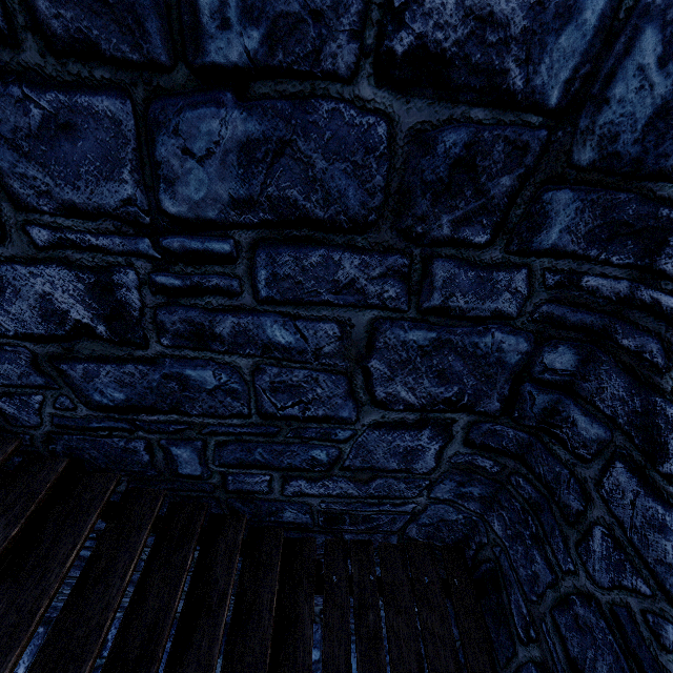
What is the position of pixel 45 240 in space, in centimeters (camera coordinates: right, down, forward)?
(-155, -51, 179)

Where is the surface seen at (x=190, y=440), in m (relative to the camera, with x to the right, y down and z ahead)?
(-1.19, 0.85, 2.75)

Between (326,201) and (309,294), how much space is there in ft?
1.77

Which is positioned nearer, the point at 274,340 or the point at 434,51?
the point at 434,51

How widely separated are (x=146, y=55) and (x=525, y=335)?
2.42 metres

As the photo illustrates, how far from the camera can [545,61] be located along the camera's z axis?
138cm

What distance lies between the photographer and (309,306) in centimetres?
203

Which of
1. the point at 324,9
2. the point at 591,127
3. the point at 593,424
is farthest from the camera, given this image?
the point at 593,424

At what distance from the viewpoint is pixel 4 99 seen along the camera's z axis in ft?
4.72

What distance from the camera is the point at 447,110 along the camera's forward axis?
147 centimetres

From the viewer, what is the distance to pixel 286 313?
2.06m

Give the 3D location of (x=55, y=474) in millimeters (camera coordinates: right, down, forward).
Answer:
(-2109, 1037, 2523)

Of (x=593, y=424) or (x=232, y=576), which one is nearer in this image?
(x=593, y=424)

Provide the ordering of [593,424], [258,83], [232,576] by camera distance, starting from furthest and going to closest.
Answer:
1. [232,576]
2. [593,424]
3. [258,83]

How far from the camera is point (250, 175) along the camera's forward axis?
63.6 inches

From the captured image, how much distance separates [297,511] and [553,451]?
7.85 feet

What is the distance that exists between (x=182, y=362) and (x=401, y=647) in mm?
2951

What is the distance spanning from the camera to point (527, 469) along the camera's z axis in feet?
8.80

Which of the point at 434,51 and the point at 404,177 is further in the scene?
the point at 404,177

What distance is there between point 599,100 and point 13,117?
2556mm

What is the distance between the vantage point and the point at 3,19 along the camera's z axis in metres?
1.29

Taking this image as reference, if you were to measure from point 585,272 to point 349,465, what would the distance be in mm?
2240

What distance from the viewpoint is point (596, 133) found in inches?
60.0
